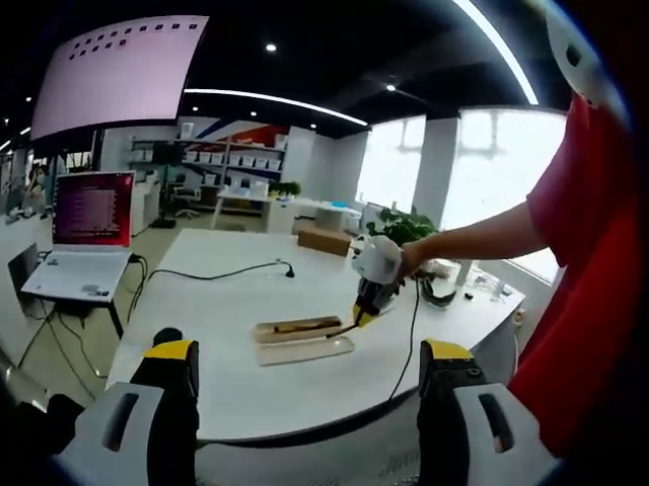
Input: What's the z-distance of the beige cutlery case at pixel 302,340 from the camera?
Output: About 51 cm from the camera.
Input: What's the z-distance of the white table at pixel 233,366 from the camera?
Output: About 38 cm from the camera.
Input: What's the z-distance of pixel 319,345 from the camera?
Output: About 50 cm from the camera.
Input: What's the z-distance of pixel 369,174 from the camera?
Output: About 439 cm from the camera.
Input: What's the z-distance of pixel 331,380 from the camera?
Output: About 39 cm from the camera.
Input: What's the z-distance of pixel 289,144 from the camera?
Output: About 567 cm from the camera.
